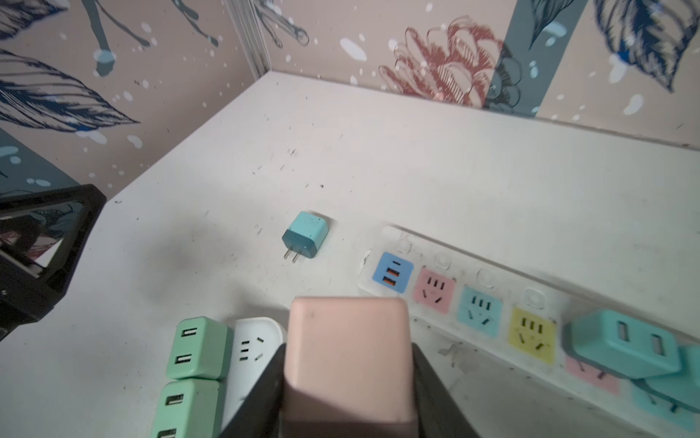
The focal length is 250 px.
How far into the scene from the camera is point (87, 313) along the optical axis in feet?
0.987

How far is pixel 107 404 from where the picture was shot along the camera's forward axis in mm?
244

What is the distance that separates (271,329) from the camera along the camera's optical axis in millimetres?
235

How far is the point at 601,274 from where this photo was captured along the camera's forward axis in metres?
0.260

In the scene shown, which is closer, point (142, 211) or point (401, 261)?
point (401, 261)

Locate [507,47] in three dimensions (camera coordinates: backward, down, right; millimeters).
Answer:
(-399, -254, 258)

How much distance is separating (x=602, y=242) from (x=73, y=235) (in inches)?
19.16

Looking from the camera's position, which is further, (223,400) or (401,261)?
(401,261)

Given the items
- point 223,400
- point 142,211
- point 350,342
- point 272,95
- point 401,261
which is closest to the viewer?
point 350,342

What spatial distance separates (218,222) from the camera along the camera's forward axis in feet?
1.179

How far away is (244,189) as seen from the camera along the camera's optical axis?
15.44 inches

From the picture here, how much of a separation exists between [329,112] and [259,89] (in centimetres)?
20.7

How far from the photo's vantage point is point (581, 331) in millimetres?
185

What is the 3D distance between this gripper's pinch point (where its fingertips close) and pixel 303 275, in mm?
211

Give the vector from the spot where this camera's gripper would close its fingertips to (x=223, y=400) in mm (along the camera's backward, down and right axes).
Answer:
(-109, 93, -103)

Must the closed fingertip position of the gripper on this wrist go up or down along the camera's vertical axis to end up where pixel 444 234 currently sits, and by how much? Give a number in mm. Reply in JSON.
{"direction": "up", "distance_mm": 28}

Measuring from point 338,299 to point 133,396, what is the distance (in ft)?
0.993

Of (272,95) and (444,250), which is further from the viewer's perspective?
(272,95)

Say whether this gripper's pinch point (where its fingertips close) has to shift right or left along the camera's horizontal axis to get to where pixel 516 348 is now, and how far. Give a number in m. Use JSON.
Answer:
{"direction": "right", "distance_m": 0.141}

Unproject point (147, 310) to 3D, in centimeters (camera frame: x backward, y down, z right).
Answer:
(-29.4, 10.6, -24.1)

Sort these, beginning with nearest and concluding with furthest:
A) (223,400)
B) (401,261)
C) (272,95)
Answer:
(223,400) < (401,261) < (272,95)

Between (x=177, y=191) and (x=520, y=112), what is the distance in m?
0.613

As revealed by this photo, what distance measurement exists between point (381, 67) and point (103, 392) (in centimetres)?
62.0

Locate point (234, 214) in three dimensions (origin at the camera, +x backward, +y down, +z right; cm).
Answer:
(-36.4, 0.0, -17.0)

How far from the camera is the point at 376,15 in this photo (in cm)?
45.9

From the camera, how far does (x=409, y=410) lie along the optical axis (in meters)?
0.071
